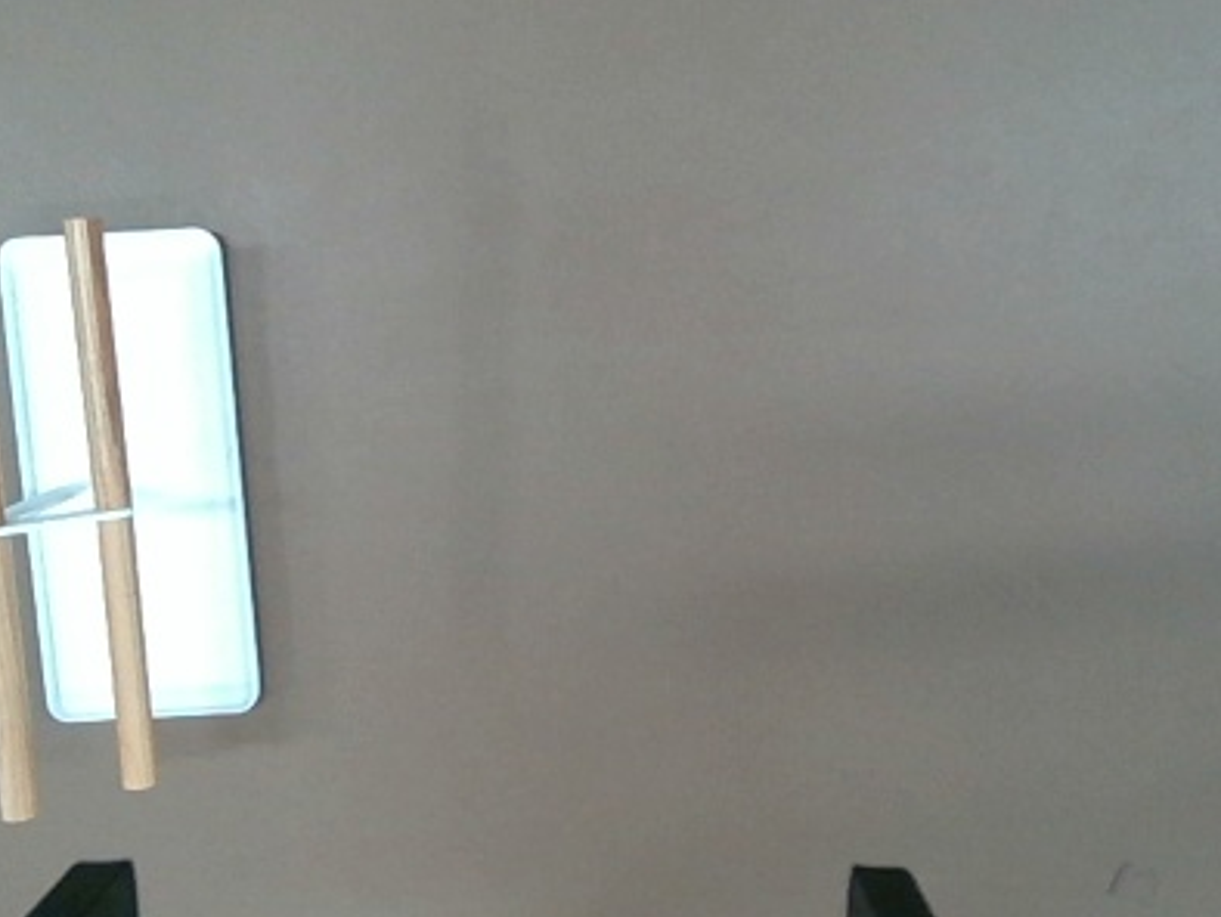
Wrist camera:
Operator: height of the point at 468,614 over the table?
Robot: Approximately 0.0 inches.
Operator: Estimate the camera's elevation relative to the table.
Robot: Approximately 23.6 inches.
